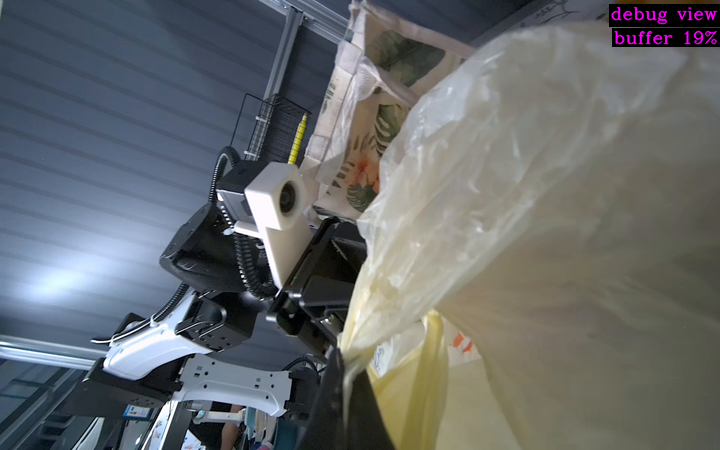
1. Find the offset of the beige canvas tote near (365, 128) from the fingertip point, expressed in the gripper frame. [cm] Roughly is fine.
2 centimeters to the right, then 5 centimeters up, then 18 centimeters forward
